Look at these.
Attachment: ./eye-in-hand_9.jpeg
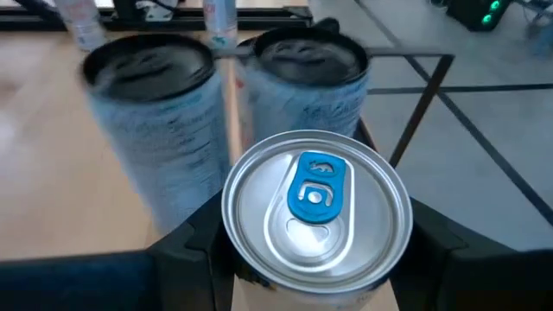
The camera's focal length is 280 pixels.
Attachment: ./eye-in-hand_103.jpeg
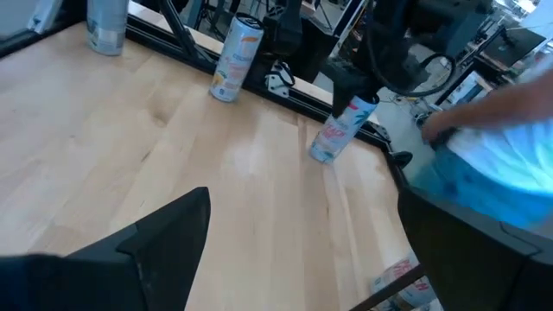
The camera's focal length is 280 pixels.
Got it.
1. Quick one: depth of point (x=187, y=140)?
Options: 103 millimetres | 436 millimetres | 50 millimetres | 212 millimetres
436 millimetres
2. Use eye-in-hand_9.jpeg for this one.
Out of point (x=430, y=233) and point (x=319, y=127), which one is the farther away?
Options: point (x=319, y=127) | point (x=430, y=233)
point (x=319, y=127)
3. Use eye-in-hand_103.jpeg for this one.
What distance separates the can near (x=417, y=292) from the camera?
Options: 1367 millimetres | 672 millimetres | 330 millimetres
330 millimetres
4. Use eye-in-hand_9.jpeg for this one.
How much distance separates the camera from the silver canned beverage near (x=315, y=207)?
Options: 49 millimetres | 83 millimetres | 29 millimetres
83 millimetres
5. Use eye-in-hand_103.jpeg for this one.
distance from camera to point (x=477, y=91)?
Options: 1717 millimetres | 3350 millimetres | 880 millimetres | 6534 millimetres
3350 millimetres
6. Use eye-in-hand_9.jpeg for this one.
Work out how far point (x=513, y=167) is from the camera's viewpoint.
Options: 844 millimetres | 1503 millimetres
1503 millimetres
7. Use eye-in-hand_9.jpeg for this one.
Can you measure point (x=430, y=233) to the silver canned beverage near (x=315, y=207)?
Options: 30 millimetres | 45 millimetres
30 millimetres
